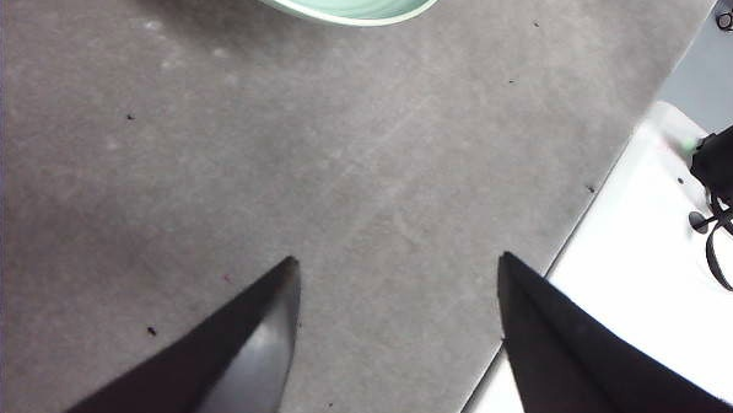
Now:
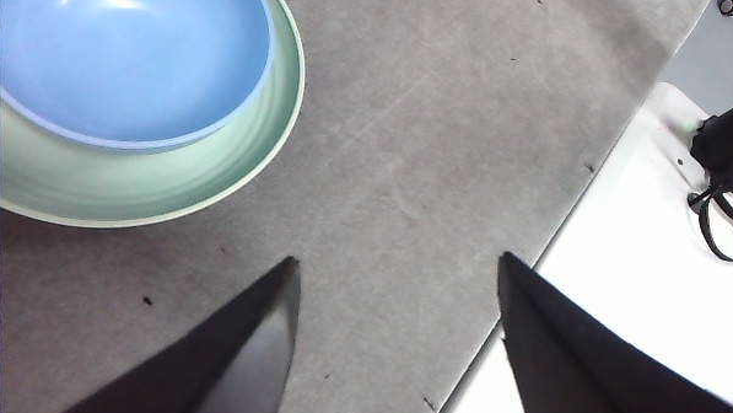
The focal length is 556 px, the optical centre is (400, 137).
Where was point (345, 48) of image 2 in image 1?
[345, 75]
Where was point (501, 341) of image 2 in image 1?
[505, 365]
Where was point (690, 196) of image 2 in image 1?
[692, 215]
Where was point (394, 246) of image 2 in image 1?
[397, 271]
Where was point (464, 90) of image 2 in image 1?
[464, 113]
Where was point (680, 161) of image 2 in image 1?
[681, 180]
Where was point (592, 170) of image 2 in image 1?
[592, 190]
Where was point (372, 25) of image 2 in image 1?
[371, 51]
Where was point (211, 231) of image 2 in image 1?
[214, 260]
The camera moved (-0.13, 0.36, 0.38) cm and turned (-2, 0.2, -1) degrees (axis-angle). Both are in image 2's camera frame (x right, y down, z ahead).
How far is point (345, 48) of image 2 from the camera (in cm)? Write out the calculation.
Same point in image 1: (345, 75)
Lens distortion: small
With the camera's turn undone = (345, 75) rotated by (2, -0.2, 1) degrees = (344, 54)
Disparity in y = 54 - 48 = 6 px, too small to triangulate
Depth ≈ 39.3 cm
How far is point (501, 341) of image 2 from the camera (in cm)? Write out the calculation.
Same point in image 1: (505, 365)
Lens distortion: small
With the camera's turn undone = (505, 365) rotated by (2, -0.2, 1) degrees = (498, 344)
Disparity in x = 498 - 501 = -3 px, too small to triangulate
Depth ≈ 34.4 cm
